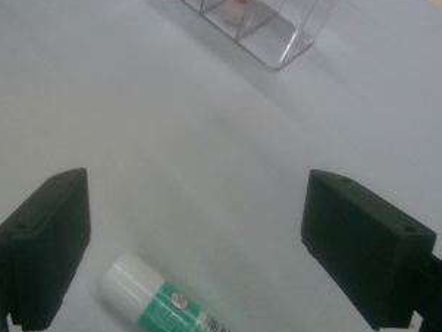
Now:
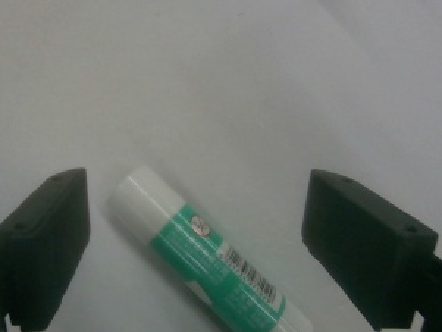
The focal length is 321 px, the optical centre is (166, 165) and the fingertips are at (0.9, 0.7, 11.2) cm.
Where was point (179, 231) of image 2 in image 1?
[162, 307]
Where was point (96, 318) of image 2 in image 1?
out of view
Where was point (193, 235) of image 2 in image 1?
[174, 310]
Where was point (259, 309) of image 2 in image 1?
out of view
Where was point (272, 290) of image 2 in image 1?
out of view
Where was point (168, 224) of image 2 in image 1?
[151, 302]
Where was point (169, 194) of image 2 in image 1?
[151, 275]
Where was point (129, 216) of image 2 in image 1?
[118, 299]
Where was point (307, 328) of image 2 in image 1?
out of view
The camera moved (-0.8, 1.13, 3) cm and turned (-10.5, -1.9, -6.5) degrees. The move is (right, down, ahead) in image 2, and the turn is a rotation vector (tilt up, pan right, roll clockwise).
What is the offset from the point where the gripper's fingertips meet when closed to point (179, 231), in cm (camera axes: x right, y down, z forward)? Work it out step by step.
Same point in image 1: (162, 307)
Lens distortion: small
Without the rotation = (162, 307) rotated by (10.5, 1.9, 6.5) degrees = (161, 241)
Disparity in x = 161 - 179 = -18 px
Pixels from centre = 161 - 166 = -5 px
Depth = (focal length · move right - pixels from centre · move ahead) / disparity = (321 · (-0.8) - (-5) · 3) / (-18) = (-256.8 - (-15)) / (-18) = -241.8 / (-18) = 13.4 cm
Right of the camera = (x - centre x) · depth / focal length = (179 - 166) · 13.4 / 321 = 0.5 cm
Down from the camera = (y - centre y) · depth / focal length = (231 - 165) · 13.4 / 321 = 2.8 cm
From the fingertips = (right, down, depth) - fingertips = (0.5, 2.8, 13.4) - (0.9, 0.7, 11.2) = (-0.4, 2.1, 2.2) cm
Between the fingers? no
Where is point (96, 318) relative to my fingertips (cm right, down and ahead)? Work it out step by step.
Same point in image 1: out of view, so can't triangulate
Depth ≈ 14.1 cm
Right of the camera = (x - centre x) · depth / focal length = (96 - 166) · 14.1 / 321 = -3.1 cm
Down from the camera = (y - centre y) · depth / focal length = (318 - 165) · 14.1 / 321 = 6.7 cm
From the fingertips = (right, down, depth) - fingertips = (-3.1, 6.7, 14.1) - (0.9, 0.7, 11.2) = (-4.0, 6.0, 2.9) cm
Between the fingers? no
